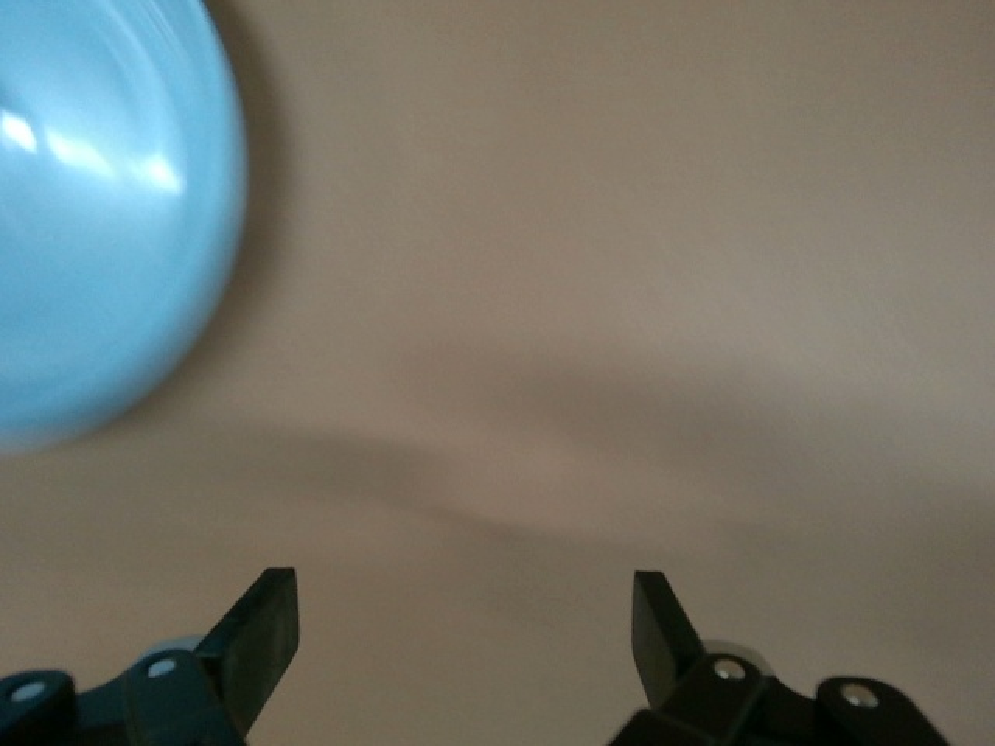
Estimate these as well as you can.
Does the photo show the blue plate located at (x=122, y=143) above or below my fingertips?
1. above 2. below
1. above

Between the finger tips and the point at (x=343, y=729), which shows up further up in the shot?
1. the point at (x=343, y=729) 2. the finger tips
2. the finger tips

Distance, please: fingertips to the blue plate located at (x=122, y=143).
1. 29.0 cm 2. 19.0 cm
2. 19.0 cm

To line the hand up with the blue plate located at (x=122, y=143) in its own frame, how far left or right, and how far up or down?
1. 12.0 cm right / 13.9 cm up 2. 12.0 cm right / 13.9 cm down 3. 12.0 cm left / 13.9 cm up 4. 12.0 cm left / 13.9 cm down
3. 12.0 cm left / 13.9 cm up

